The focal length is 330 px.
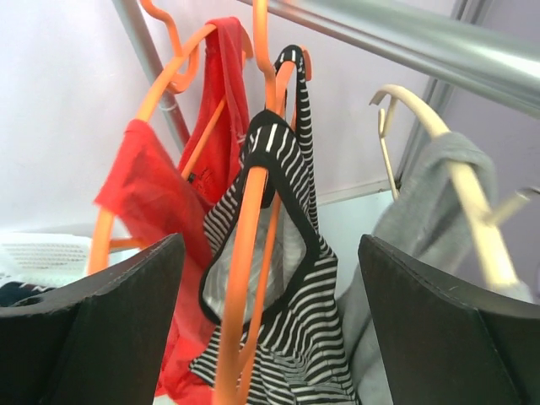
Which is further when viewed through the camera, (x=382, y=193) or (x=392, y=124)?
(x=382, y=193)

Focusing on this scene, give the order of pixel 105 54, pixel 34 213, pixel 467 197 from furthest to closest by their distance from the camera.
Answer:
pixel 34 213 > pixel 105 54 > pixel 467 197

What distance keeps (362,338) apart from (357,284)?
50 millimetres

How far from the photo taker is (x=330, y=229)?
2.340 ft

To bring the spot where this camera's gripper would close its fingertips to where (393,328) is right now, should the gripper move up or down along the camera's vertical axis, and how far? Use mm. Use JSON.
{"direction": "down", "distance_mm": 24}

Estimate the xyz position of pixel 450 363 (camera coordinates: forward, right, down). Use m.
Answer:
(0.073, 0.039, 0.035)

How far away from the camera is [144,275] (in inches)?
4.08

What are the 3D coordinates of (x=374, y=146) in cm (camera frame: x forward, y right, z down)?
(68.2, 20.8, -12.1)

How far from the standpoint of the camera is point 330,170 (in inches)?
27.99

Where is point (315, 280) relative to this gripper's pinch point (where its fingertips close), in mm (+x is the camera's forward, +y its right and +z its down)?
(145, 39, 51)

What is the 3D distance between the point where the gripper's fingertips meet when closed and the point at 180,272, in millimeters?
42

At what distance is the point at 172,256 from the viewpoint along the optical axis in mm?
131

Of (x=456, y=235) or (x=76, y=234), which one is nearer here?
(x=456, y=235)

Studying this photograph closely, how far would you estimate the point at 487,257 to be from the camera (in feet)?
0.470

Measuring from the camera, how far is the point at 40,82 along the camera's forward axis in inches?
16.89

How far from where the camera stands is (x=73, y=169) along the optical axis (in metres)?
0.553

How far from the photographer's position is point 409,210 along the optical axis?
0.214m

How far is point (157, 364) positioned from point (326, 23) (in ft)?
0.512

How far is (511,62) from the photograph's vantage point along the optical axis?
0.384 feet

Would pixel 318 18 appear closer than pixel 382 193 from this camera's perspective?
Yes

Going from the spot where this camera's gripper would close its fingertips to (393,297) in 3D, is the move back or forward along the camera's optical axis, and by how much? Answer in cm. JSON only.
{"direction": "back", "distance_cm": 4.2}

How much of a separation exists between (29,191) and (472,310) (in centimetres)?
68.9

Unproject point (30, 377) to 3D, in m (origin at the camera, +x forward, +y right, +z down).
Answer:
(0.060, -0.045, 0.032)

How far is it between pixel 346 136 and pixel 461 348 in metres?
0.605

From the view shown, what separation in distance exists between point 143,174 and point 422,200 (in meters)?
0.185

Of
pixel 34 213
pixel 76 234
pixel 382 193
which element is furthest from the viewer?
pixel 382 193
